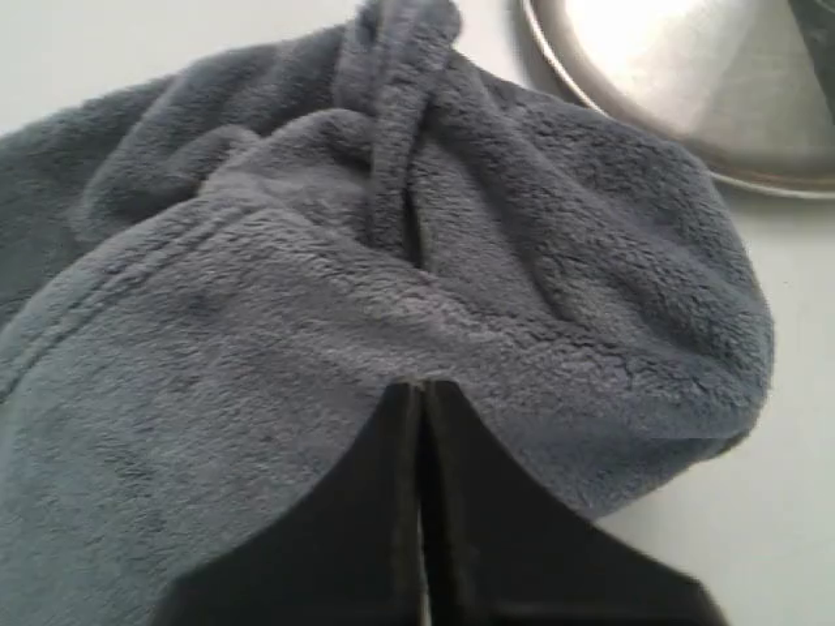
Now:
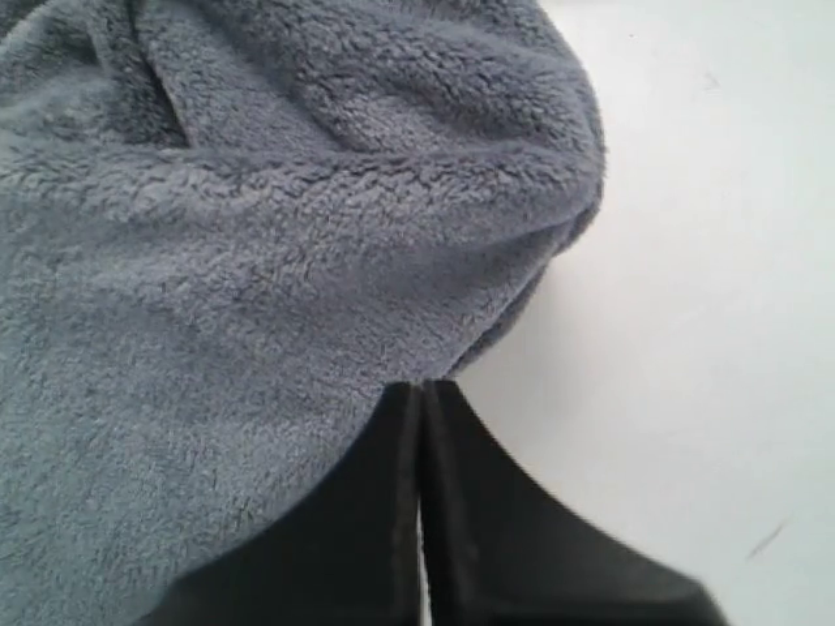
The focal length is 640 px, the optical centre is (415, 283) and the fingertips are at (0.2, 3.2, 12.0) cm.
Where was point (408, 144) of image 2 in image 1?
[611, 329]
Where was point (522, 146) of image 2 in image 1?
[713, 366]
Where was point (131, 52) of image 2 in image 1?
[401, 180]
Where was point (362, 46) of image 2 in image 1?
[603, 244]
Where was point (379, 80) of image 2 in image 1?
[605, 272]
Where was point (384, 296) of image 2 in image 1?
[552, 450]
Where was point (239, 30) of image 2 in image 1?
[502, 198]
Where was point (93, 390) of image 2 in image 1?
[270, 438]
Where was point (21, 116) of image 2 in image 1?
[286, 193]
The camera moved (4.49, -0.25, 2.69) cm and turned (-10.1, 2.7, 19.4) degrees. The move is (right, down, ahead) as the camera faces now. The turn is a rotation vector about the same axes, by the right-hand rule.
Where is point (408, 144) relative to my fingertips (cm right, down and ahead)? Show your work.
Same point in image 1: (611, 329)
Lens distortion: small
With the camera's turn undone = (611, 329) rotated by (10.1, -2.7, -19.4) degrees = (566, 155)
Parallax in x = 566 − 408 = 158 px
Pixels from centre = 566 − 415 = 151 px
Depth = (focal length × move right − pixels from centre × move ahead) ÷ parallax = (640 × 4.49 − 151 × 2.69) ÷ 158 = (2873.6 − 406.19) ÷ 158 = 2467.41 ÷ 158 = 15.6 cm
Right of the camera = (x − centre x) × depth ÷ focal length = (408 − 415) × 15.6 ÷ 640 = -0.2 cm
Down from the camera = (y − centre y) × depth ÷ focal length = (144 − 283) × 15.6 ÷ 640 = -3.4 cm
Offset = (right, down, depth) − fingertips = (-0.2, -3.4, 15.6) − (0.2, 3.2, 12.0) = (-0.4, -6.6, 3.6) cm
Between the fingers? no
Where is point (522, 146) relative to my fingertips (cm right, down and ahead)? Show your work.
Same point in image 1: (713, 366)
Lens distortion: small
With the camera's turn undone = (713, 366) rotated by (10.1, -2.7, -19.4) degrees = (671, 157)
Parallax in x = 671 − 522 = 149 px
Pixels from centre = 671 − 415 = 256 px
Depth = (focal length × move right − pixels from centre × move ahead) ÷ parallax = (640 × 4.49 − 256 × 2.69) ÷ 149 = (2873.6 − 688.64) ÷ 149 = 2184.96 ÷ 149 = 14.7 cm
Right of the camera = (x − centre x) × depth ÷ focal length = (522 − 415) × 14.7 ÷ 640 = 2.5 cm
Down from the camera = (y − centre y) × depth ÷ focal length = (146 − 283) × 14.7 ÷ 640 = -3.1 cm
Offset = (right, down, depth) − fingertips = (2.5, -3.1, 14.7) − (0.2, 3.2, 12.0) = (2.3, -6.3, 2.7) cm
Between the fingers? no
